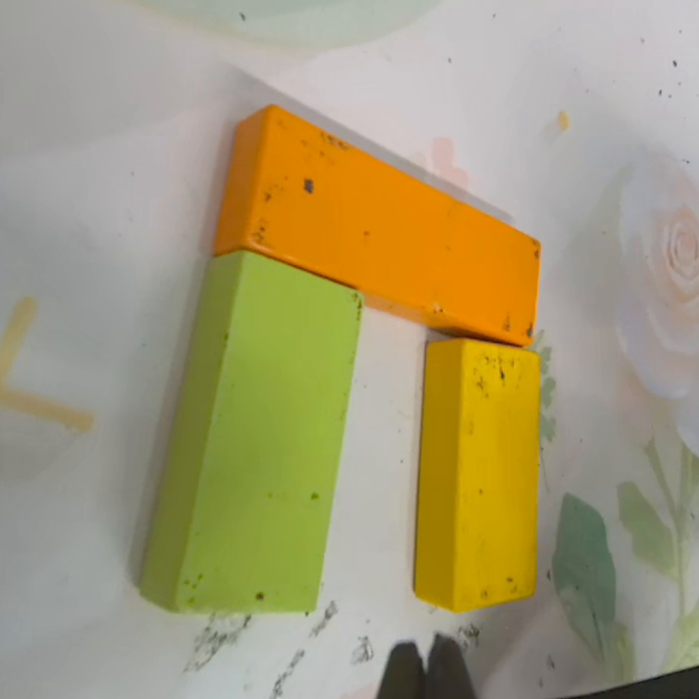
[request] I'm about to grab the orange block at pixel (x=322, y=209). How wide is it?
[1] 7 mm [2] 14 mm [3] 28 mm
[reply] 3
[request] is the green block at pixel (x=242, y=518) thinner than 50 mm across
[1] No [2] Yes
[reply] 2
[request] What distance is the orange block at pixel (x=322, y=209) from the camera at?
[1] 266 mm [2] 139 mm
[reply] 2
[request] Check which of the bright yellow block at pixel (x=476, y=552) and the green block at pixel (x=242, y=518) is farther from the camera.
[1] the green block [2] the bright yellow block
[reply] 2
